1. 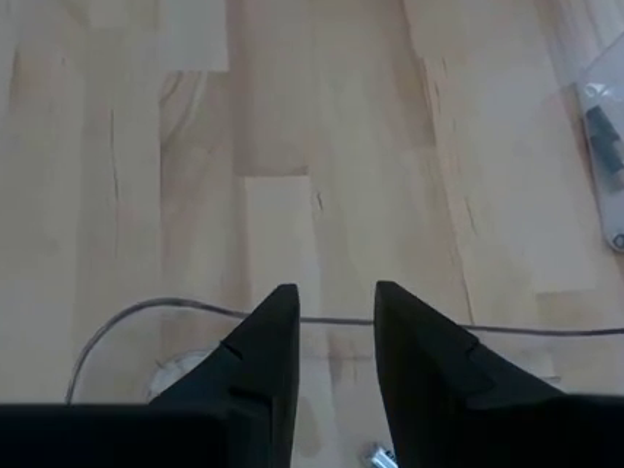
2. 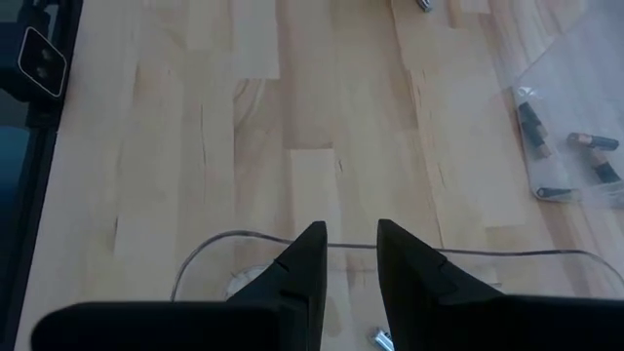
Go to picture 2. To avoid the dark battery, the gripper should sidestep left.
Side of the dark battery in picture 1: right.
